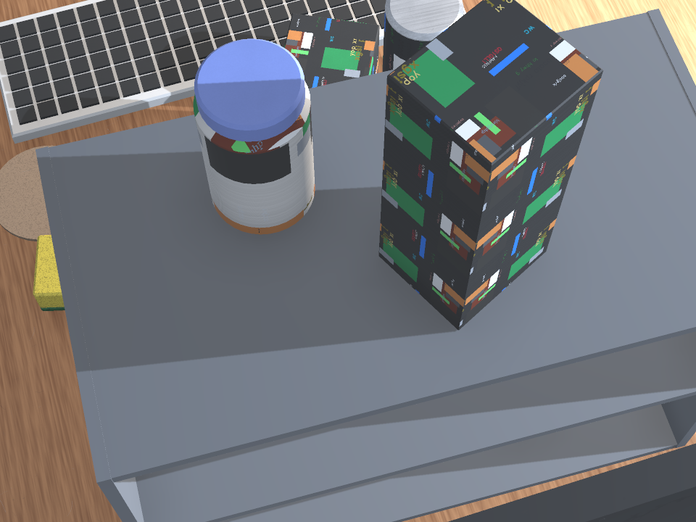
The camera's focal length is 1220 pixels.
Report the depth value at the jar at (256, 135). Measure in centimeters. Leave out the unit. 64.5
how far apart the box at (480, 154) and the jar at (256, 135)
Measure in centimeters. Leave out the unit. 14.4
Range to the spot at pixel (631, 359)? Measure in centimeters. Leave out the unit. 85.4
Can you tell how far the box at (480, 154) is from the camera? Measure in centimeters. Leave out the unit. 55.2
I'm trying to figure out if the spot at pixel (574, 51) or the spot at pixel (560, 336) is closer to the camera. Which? spot at pixel (574, 51)
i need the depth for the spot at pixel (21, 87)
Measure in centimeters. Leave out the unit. 110.8
